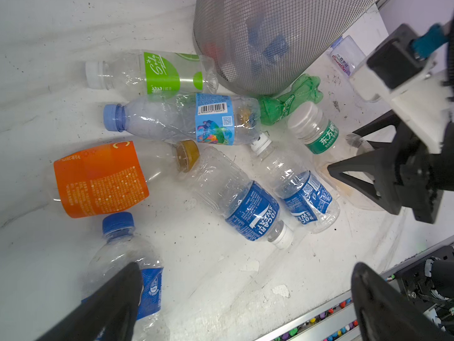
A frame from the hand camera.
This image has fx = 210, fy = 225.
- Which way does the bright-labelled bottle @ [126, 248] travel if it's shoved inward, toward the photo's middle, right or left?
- right
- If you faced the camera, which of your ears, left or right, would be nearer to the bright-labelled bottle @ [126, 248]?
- right
